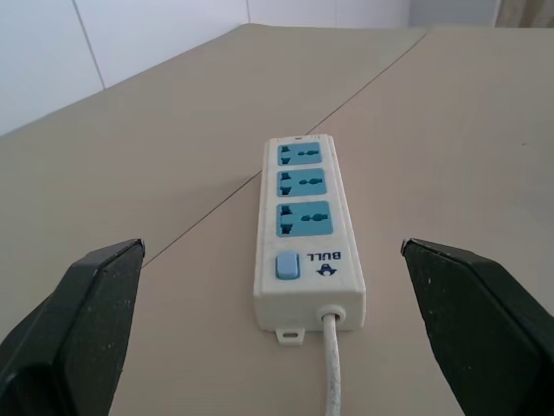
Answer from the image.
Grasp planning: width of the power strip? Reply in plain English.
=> The real-world width of the power strip is close to 0.053 meters.
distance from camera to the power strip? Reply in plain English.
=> From the viewpoint of this photo, the power strip is 0.226 meters away.
